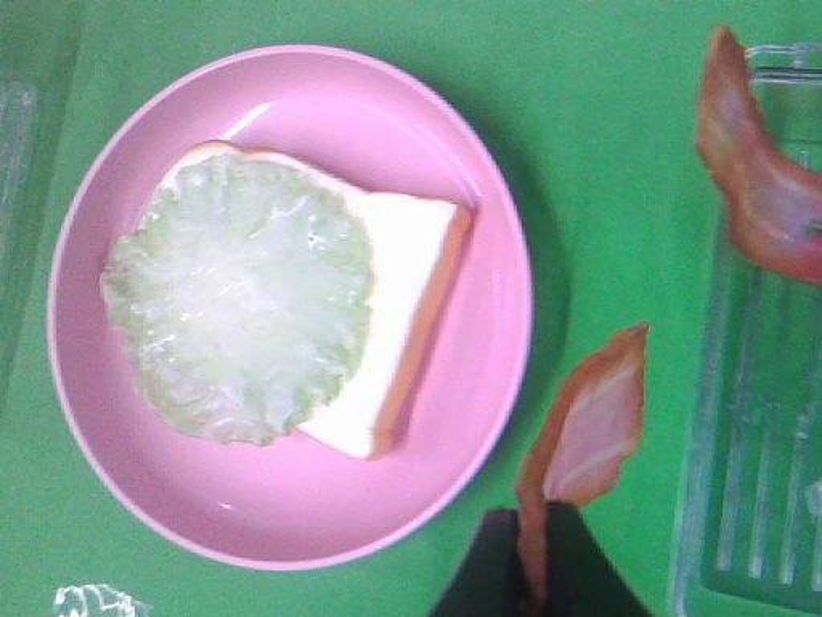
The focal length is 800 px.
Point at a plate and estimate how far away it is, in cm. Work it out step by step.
Pixel: (291, 505)
Edge pixels: (289, 45), (289, 567)
Apparent size = 567 - 45 = 522 px
Physical size ~ 20.6 cm
Distance from the camera = focal length * physical size / apparent size = 800 * 20.6 / 522 = 31.6 cm
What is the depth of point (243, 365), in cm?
32.2
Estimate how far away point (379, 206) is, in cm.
31.8
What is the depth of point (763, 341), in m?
0.304
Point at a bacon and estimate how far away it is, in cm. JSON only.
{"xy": [811, 225], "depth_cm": 29.7}
